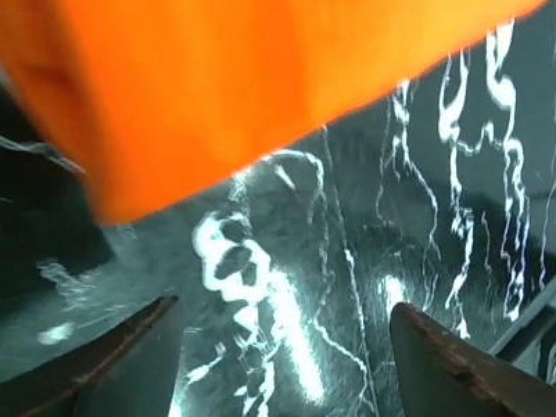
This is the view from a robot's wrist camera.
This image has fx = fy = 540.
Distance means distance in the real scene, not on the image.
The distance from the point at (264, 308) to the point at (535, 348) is 29.4 centimetres.
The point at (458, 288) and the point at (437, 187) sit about 7.5 centimetres from each other.
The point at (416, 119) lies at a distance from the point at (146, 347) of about 16.5 centimetres.
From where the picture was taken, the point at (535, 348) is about 40.6 centimetres away.
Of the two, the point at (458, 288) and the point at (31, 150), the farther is the point at (458, 288).
